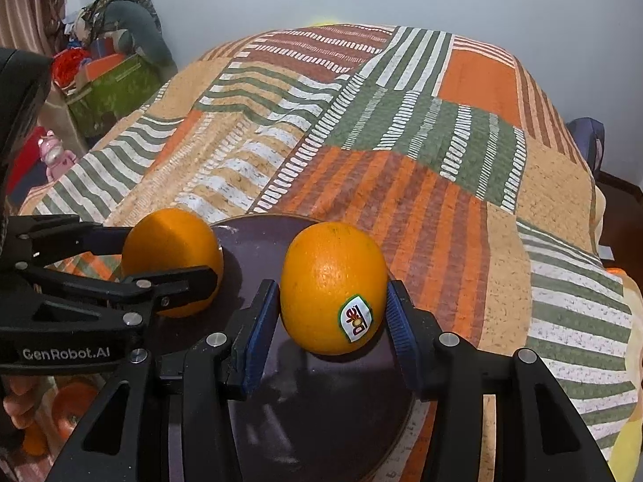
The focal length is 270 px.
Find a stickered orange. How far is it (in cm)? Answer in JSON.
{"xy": [334, 287], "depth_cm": 10.2}
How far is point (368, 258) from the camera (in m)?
0.11
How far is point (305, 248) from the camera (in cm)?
11.2
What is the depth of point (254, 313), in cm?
9.1
